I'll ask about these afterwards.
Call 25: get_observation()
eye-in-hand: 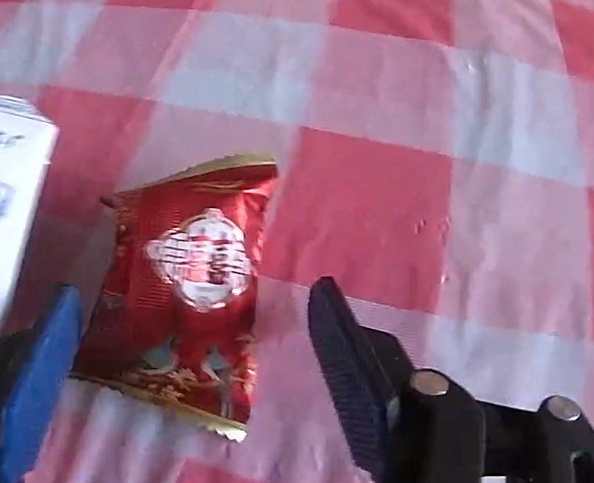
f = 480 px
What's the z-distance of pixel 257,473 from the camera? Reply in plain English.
In camera coordinates, pixel 257,473 has a depth of 12.0 cm.
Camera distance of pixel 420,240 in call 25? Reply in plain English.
The scene depth at pixel 420,240 in call 25 is 14.9 cm.
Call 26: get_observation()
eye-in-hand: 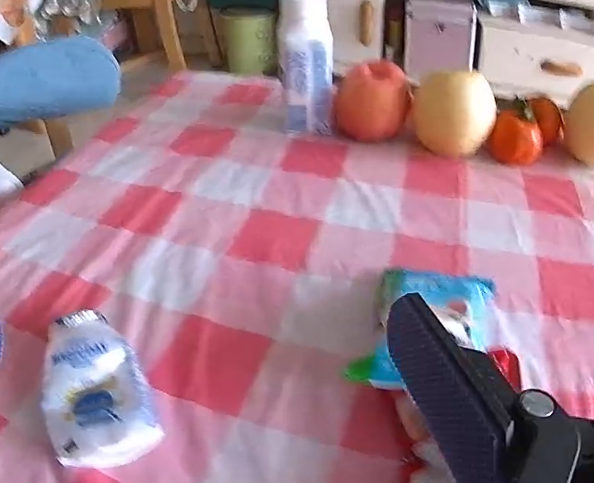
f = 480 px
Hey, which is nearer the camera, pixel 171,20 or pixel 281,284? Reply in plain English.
In the comparison between pixel 171,20 and pixel 281,284, the closer to the camera is pixel 281,284.
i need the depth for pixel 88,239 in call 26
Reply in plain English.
Pixel 88,239 in call 26 appears at a camera distance of 34.0 cm.
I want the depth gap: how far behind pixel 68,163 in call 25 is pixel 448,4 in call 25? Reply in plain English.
The front-to-back separation from pixel 68,163 in call 25 back to pixel 448,4 in call 25 is 3.6 cm.
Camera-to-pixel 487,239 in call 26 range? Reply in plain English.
The distance between the lens and pixel 487,239 in call 26 is 34.5 cm.
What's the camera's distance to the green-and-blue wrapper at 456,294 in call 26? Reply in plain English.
The green-and-blue wrapper at 456,294 in call 26 has a depth from the camera of 26.6 cm.
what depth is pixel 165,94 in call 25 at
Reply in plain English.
The scene depth at pixel 165,94 in call 25 is 17.5 cm.
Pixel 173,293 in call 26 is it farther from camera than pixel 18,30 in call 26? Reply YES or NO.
NO.
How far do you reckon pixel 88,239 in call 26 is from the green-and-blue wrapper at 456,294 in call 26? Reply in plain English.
The distance separating pixel 88,239 in call 26 and the green-and-blue wrapper at 456,294 in call 26 is roughly 26.2 cm.
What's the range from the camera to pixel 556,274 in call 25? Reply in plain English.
The distance from the camera to pixel 556,274 in call 25 is 14.3 cm.
